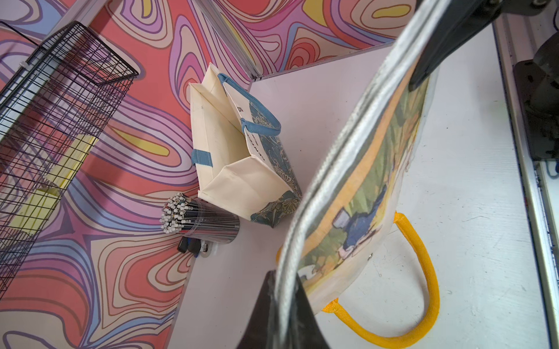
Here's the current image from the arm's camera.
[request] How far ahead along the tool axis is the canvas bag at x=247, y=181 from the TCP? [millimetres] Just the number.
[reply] 247
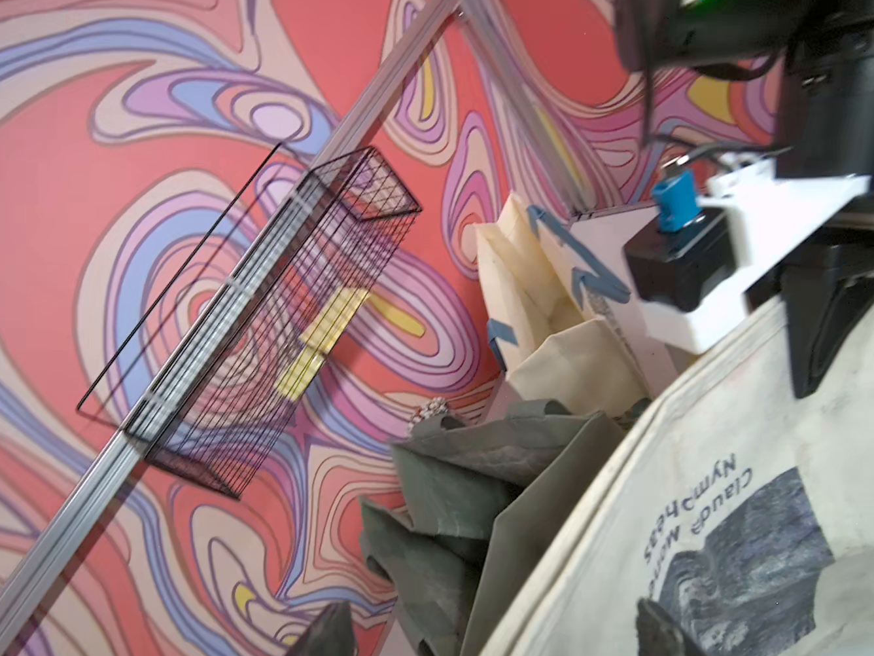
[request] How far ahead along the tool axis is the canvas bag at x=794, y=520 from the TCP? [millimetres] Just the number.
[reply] 129
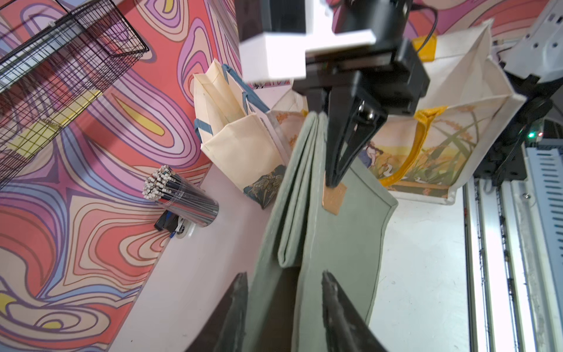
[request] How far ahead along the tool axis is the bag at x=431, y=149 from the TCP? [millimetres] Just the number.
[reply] 231
